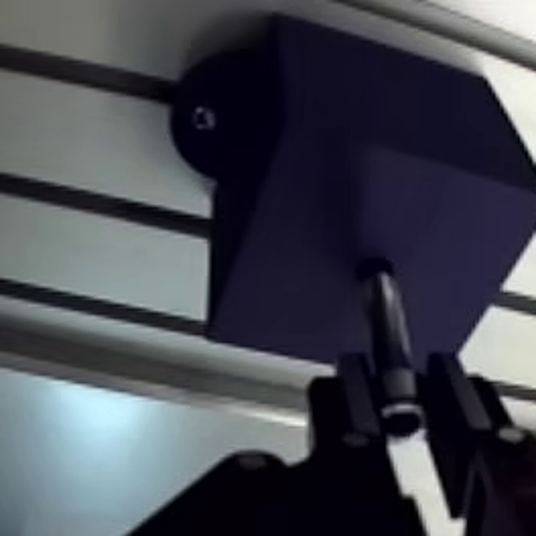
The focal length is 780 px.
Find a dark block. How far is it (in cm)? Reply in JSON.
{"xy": [362, 153], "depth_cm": 18.3}
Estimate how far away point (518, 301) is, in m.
0.316
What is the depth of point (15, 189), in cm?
27.3
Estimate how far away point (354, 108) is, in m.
0.193
